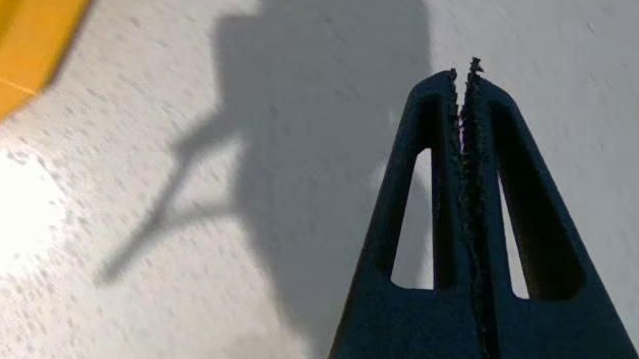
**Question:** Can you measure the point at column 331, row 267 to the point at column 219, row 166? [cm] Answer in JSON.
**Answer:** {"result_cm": 9.8}

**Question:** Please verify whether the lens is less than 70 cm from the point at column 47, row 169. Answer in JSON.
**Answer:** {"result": true}

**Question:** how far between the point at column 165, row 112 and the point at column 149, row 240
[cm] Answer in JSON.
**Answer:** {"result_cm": 7.6}

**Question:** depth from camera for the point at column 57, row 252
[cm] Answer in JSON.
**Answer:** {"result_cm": 38.3}

